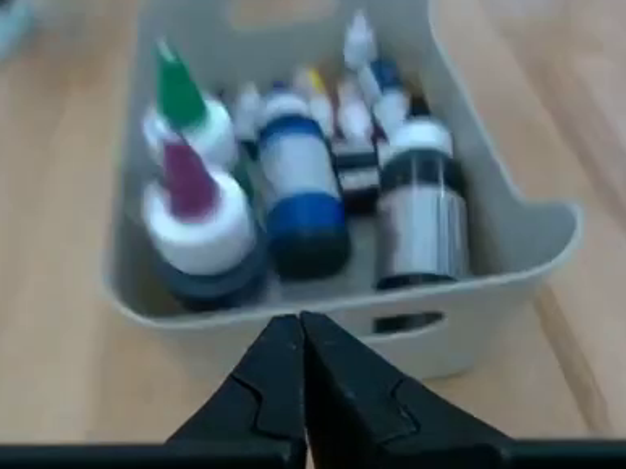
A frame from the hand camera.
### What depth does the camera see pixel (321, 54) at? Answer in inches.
Roughly 11.1 in from the viewpoint.

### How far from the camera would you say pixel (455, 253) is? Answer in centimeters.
Estimated at 19.2 cm.

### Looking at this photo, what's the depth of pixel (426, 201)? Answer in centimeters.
20.3 cm or so.

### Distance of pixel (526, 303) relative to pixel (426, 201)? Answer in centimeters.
roughly 6.3 cm

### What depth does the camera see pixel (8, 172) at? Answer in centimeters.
Depth: 29.5 cm.

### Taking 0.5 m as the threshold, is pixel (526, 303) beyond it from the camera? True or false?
false

